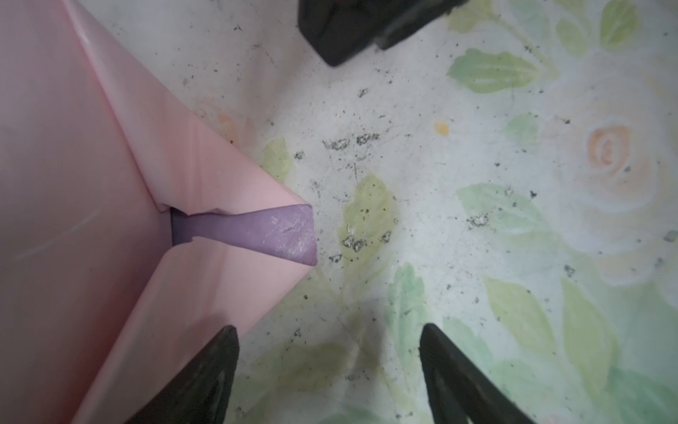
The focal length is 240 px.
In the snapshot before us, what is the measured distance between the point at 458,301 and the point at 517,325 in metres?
0.03

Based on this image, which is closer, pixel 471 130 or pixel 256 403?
pixel 256 403

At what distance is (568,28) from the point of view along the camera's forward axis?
148 millimetres

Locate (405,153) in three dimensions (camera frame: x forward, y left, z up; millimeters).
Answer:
(133, -42, 27)

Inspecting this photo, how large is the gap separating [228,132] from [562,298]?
0.20 metres

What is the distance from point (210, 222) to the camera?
126mm

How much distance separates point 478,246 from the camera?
126 millimetres

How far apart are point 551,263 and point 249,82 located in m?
0.19

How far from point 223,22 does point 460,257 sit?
0.19 meters

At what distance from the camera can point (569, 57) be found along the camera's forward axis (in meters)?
0.14

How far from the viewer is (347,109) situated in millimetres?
137

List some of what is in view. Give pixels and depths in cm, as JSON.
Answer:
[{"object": "counter", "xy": [477, 147], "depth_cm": 13.5}]

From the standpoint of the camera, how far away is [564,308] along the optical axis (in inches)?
4.80

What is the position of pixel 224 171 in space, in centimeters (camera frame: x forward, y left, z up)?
(12.7, 5.7, 1.6)

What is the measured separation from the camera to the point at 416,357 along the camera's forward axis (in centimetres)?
11.7

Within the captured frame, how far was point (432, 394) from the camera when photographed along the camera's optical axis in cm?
8.9

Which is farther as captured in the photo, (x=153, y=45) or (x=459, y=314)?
(x=153, y=45)
